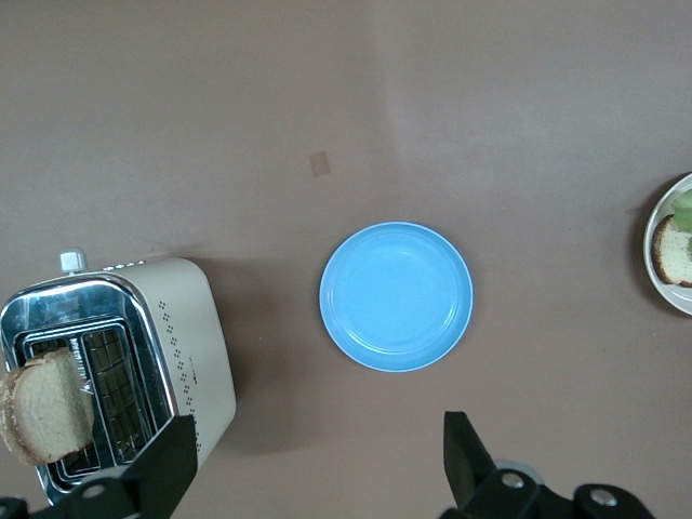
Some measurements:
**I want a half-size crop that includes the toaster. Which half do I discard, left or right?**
right

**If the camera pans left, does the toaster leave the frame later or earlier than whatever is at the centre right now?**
later

